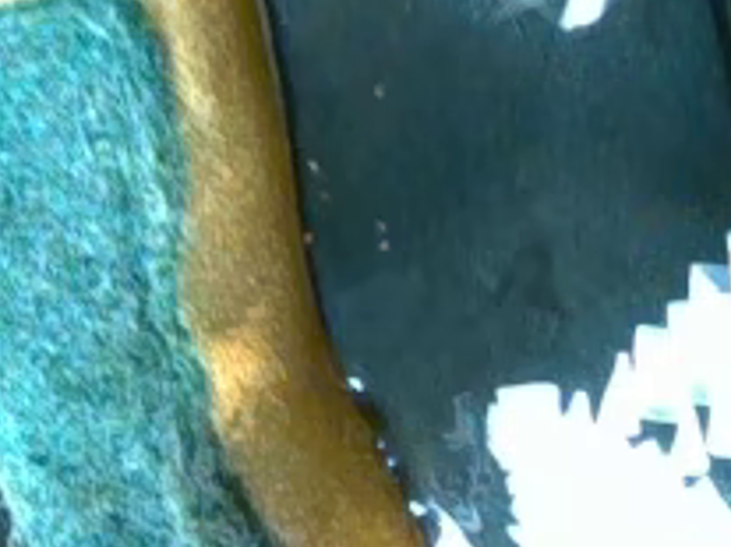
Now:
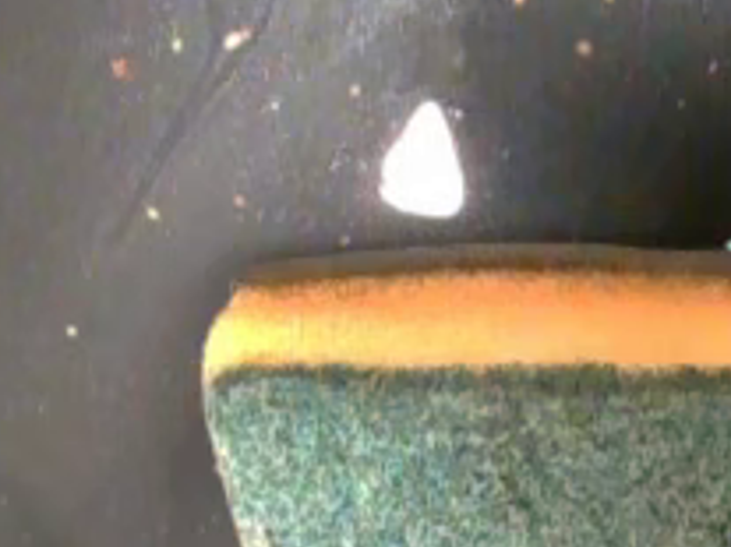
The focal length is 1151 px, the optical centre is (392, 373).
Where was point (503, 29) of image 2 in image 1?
out of view
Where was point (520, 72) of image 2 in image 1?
out of view
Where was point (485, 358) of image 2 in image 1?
out of view
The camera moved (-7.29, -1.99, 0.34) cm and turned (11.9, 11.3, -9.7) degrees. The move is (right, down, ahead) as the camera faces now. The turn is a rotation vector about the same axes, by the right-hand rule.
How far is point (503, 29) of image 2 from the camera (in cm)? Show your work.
In image 1: out of view, so can't triangulate
Estimated depth ≈ 11.6 cm
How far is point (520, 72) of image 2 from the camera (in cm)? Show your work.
In image 1: out of view, so can't triangulate
Estimated depth ≈ 11.6 cm
